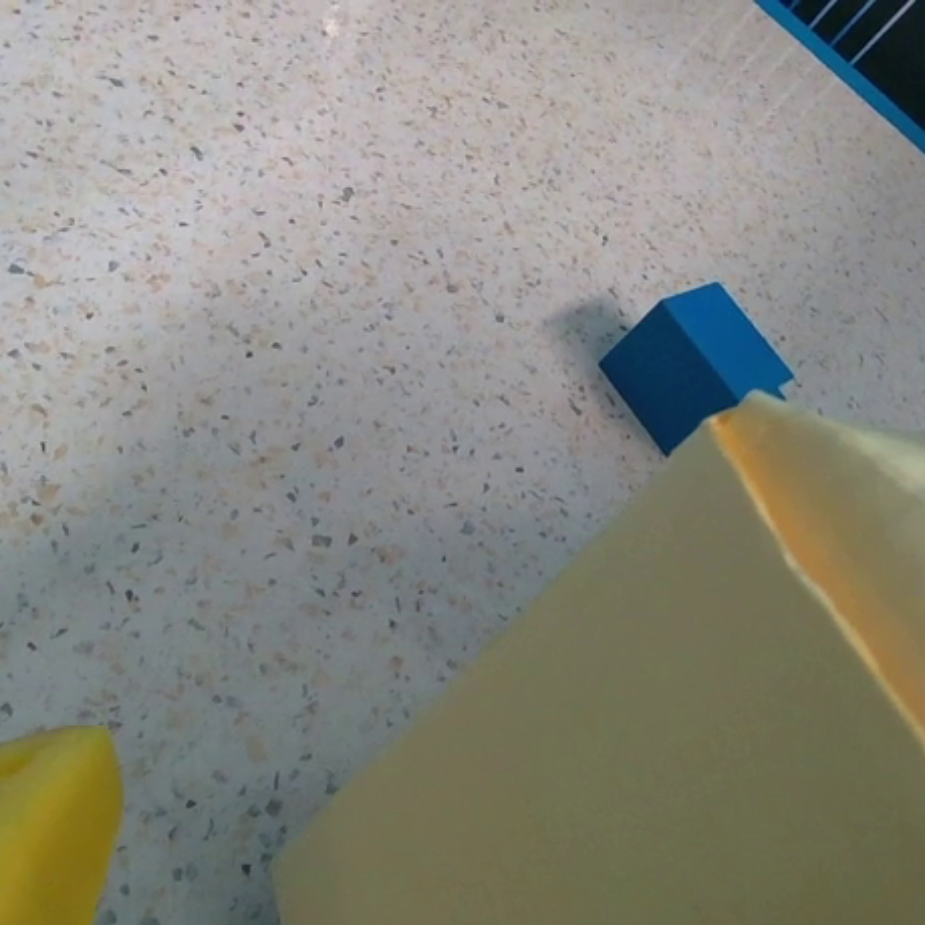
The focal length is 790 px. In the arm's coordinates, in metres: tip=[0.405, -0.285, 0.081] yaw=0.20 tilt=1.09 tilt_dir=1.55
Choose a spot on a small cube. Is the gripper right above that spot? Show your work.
Small cube: at (696, 365)
Going straight down, the gripper lands at: (288, 827)
Error right in the picture ≈ 0.109 m
Error up in the picture ≈ 0.130 m
Picture right, in the arm's axes = (cos(yaw), sin(yaw)) = (cos(0.20), sin(0.20)) = (0.980, 0.199)
Picture up, in the arm's axes = (-sin(yaw), cos(yaw)) = (-0.199, 0.980)
Move = error right · picture right + error up · picture up = 0.109 · (0.980, 0.199) + 0.130 · (-0.199, 0.980) = (0.081, 0.149) m
Target = tip + move = (0.405, -0.285) + (0.081, 0.149) = (0.486, -0.136) m
Distance to move = √(0.081² + 0.149²) = 0.170 m
Lined up (within 0.02 m)? 0.170 ≥ 0.02, so no
